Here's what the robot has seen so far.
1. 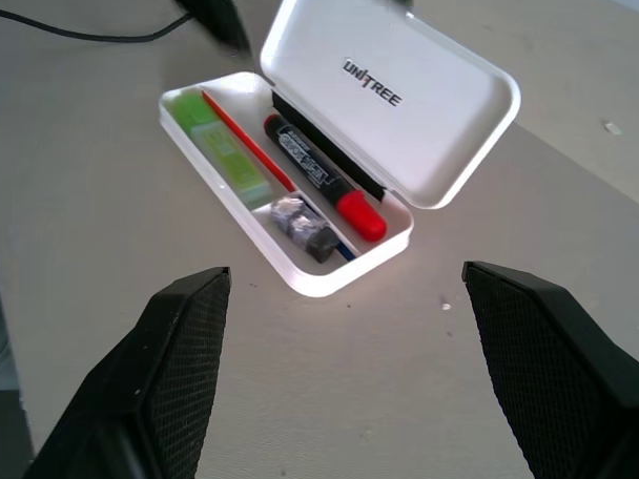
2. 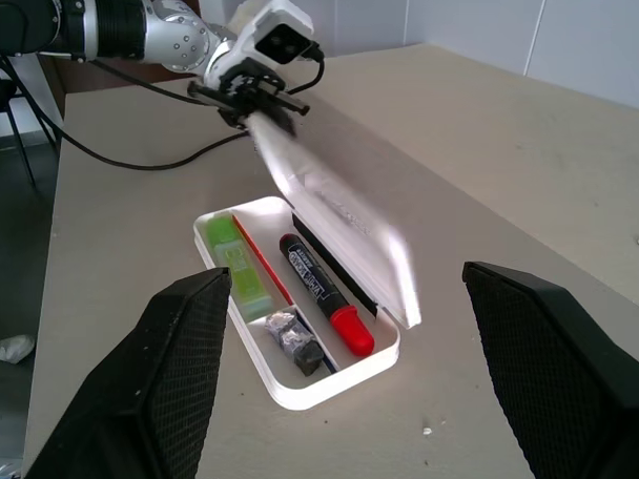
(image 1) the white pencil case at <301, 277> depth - 8.7 in
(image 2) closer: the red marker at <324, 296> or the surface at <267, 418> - the surface at <267, 418>
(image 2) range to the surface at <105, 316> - 11.7 in
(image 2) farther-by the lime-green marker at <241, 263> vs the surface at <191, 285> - 9.1 in
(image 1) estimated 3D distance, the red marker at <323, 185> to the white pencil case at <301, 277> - 2.9 in
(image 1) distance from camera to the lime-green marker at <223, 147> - 10.9 in
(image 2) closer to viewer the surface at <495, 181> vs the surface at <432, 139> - the surface at <495, 181>
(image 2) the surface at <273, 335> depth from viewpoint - 10.5 in
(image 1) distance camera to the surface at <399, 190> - 10.1 in
